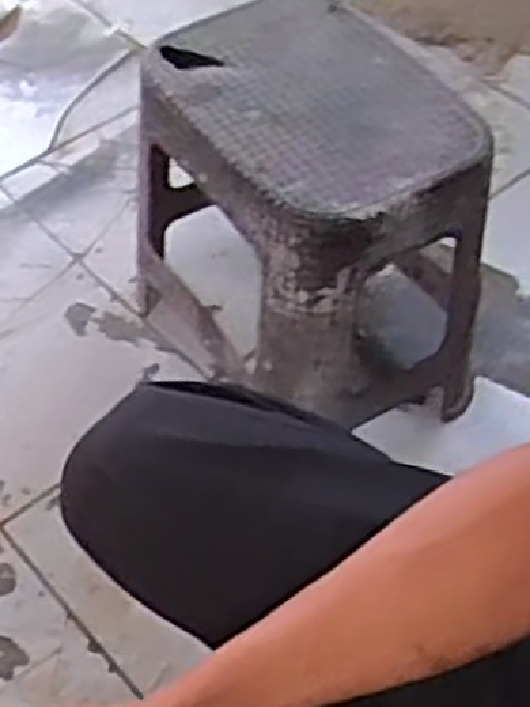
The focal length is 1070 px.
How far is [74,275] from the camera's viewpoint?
1.136 metres

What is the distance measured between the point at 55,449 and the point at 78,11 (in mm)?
731

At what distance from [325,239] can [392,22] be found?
76.5 centimetres

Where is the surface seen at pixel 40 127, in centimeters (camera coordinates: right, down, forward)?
(-27.8, -27.9, 131.0)

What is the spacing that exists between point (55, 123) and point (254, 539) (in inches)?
33.37

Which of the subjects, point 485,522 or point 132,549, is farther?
point 132,549

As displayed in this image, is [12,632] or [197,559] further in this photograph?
[12,632]

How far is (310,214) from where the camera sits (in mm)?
776

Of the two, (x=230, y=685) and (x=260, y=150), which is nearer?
(x=230, y=685)

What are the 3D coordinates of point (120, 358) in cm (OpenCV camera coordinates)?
(-14.5, 0.5, 106.3)

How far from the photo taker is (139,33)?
1420mm

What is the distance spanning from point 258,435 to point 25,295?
57.7 centimetres

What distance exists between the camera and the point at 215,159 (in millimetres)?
827

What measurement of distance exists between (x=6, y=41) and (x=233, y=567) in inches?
40.50

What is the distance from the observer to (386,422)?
100.6 centimetres

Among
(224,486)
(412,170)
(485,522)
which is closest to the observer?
(485,522)

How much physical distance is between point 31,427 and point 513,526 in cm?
61.9

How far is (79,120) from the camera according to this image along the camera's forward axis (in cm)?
131.7

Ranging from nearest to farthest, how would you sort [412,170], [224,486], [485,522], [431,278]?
[485,522] → [224,486] → [412,170] → [431,278]

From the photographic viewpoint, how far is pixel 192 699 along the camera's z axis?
0.517 m

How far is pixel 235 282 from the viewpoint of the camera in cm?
107.8

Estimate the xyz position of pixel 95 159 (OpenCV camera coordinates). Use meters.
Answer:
(-0.200, -0.228, 1.254)

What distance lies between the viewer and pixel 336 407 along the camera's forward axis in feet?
3.038
